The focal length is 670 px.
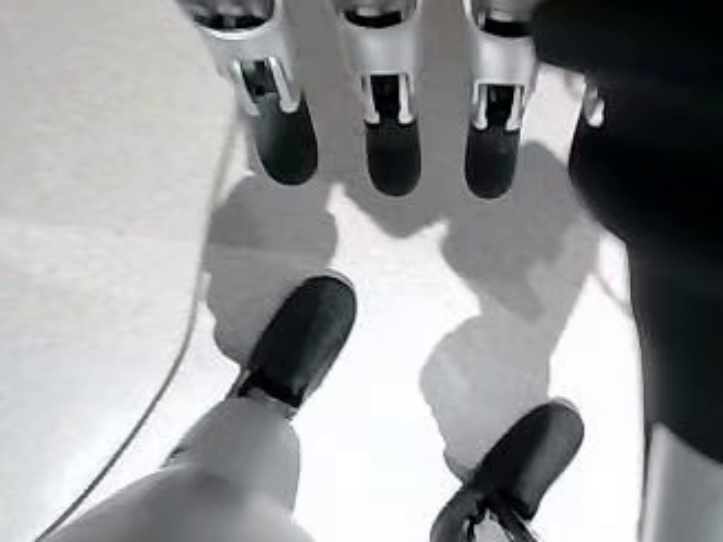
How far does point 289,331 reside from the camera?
0.616 metres

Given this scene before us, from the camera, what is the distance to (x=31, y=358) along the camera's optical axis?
24.36 inches

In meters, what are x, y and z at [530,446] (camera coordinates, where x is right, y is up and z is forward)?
(0.166, -0.172, 0.636)

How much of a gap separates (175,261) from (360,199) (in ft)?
0.589

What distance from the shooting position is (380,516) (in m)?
0.654

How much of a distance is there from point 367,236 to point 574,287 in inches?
8.81

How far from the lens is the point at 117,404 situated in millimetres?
625

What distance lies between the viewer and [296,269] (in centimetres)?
65.4

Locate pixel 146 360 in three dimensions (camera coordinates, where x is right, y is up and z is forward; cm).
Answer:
(-19.4, -8.3, 63.1)

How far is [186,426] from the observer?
2.071ft

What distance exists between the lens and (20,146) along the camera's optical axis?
0.630m

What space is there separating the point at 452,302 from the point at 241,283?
20.6 cm

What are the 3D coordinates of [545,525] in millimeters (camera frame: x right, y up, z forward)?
(196, -271, 675)

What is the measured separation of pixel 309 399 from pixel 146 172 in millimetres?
249

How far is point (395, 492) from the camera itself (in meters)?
0.657

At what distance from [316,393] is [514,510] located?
0.726 feet

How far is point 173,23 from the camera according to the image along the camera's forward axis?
0.651m

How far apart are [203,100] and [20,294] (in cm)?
23.2
